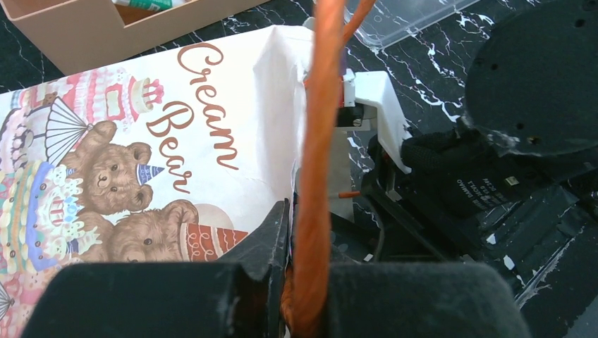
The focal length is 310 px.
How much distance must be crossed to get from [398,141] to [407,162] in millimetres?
15

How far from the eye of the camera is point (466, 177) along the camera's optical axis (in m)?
0.188

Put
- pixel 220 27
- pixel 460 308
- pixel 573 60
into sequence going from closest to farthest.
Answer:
pixel 460 308 → pixel 573 60 → pixel 220 27

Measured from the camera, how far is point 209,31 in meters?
0.386

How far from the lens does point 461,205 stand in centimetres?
19.8

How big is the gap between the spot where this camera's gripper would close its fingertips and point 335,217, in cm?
17.6

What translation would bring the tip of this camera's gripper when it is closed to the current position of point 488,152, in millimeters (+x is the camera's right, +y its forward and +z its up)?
(117, 29, 30)

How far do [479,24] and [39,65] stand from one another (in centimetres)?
58.0

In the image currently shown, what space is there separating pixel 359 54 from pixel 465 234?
280 millimetres

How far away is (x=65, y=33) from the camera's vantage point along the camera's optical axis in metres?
0.296

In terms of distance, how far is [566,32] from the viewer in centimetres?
10.6

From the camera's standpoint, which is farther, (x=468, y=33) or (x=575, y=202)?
(x=468, y=33)

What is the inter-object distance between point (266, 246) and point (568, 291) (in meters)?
0.404

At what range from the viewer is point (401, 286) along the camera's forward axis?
0.107ft

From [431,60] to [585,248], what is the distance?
0.288m

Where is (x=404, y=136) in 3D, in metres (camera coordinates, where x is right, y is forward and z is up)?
(0.077, 0.212, 0.025)

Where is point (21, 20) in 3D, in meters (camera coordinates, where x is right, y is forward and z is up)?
(-0.240, 0.266, 0.134)

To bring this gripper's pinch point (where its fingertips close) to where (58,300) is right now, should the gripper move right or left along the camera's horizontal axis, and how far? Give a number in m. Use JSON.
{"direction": "left", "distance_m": 0.023}

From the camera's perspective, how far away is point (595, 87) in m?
0.102

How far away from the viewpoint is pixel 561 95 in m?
0.107

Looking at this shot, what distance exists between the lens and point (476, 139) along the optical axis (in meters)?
0.183

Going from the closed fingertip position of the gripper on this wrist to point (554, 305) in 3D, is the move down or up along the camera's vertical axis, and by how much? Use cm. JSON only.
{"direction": "down", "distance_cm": 12.5}

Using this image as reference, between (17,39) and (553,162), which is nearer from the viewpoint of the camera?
(553,162)

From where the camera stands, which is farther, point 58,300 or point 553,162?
point 553,162

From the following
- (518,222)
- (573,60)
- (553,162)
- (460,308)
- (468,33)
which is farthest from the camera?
(468,33)

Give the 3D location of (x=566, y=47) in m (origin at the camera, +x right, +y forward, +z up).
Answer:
(0.096, 0.106, 0.044)

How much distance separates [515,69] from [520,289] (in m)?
0.313
